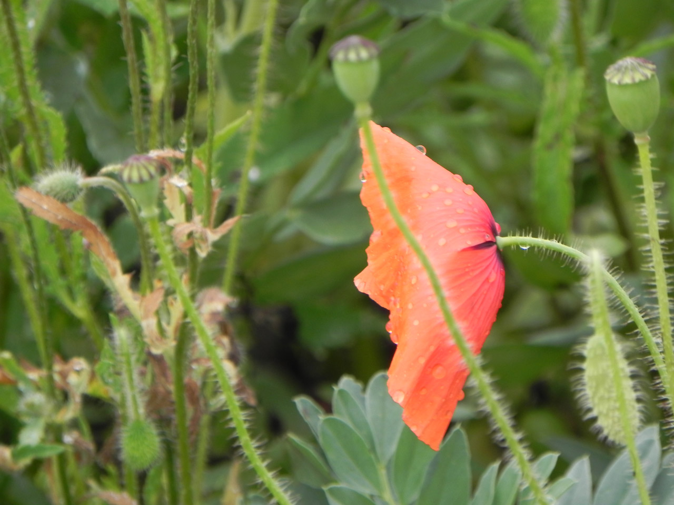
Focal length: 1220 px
[request] How wide is the green seed capsule at [633, 93], for grasping purposes?
[reply] approx. 11 mm
[request] How much does the green seed capsule at [633, 93] measure along its longest side?
[reply] approx. 16 mm
[request] Estimate how far from the lens the green seed capsule at [633, 93] is.
[reply] approx. 257 mm
